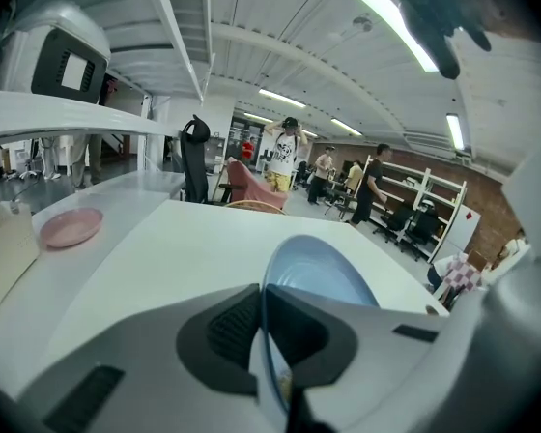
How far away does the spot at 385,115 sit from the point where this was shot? 255.0 centimetres
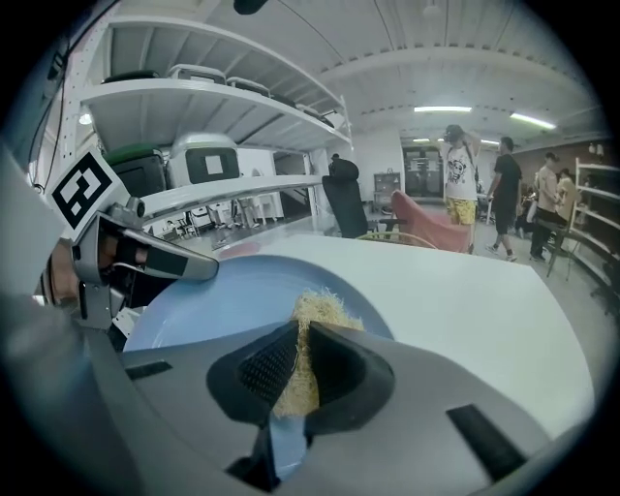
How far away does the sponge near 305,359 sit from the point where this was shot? 10.1 centimetres
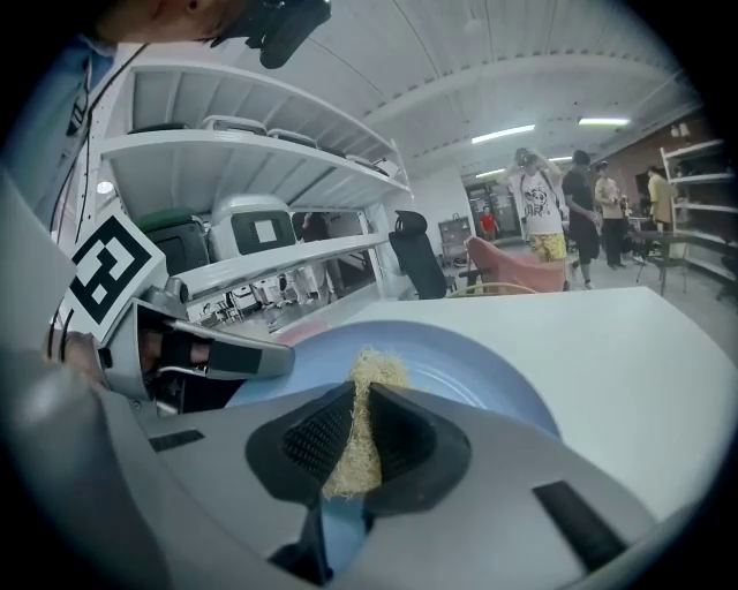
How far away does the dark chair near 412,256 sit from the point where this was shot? 97.7 centimetres
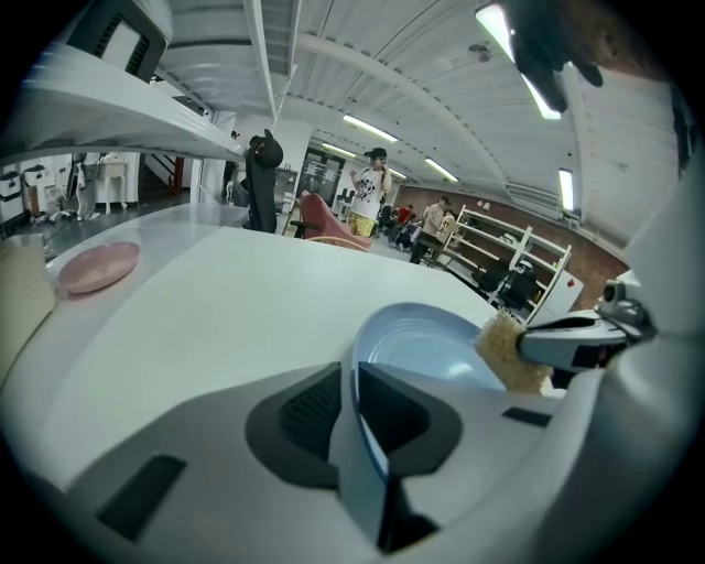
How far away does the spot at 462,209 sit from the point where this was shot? 403.9 centimetres
